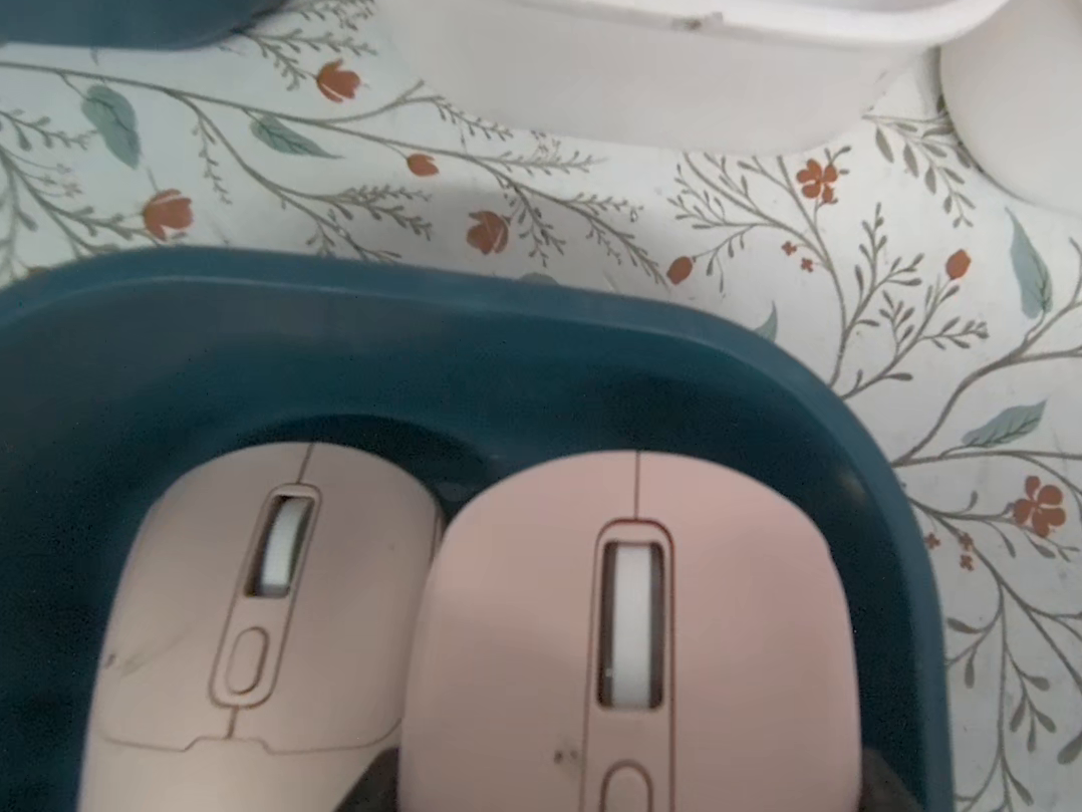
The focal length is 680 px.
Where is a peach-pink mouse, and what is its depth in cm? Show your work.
Location: (629, 759)
Endpoints: (400, 736), (859, 736)
Apparent size = 859 - 400 = 459 px
Actual size ≈ 5.6 cm
Depth = focal length × actual size / apparent size = 680 × 5.6 / 459 = 8.3 cm
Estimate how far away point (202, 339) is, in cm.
11.6
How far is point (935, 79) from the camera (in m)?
0.21
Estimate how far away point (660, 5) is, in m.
0.13
